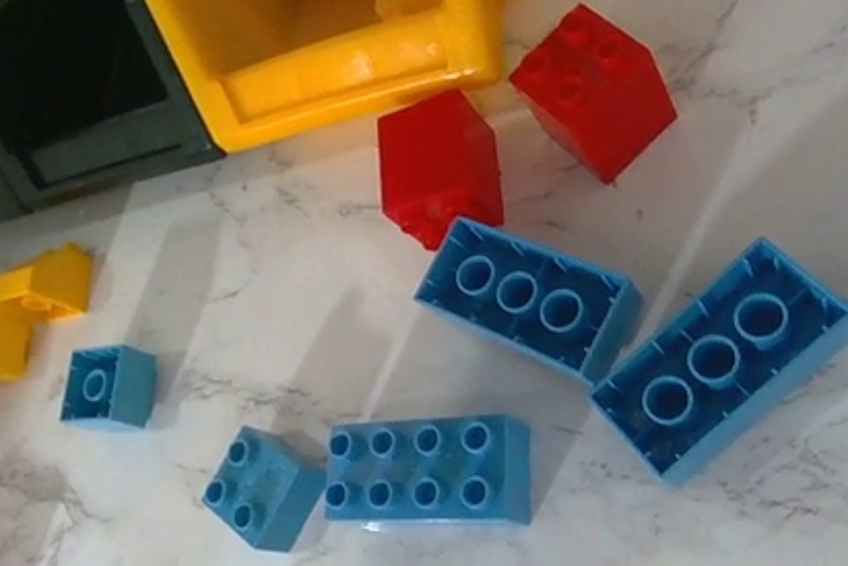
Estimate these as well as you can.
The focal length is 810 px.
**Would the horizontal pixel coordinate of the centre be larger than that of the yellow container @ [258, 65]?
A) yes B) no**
A) yes

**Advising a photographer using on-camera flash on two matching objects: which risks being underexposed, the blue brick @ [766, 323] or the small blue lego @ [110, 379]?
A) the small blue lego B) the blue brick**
A) the small blue lego

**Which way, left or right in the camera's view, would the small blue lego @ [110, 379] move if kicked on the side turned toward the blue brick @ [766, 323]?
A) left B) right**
A) left

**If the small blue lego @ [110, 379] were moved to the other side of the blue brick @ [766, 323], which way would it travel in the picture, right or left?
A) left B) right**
B) right

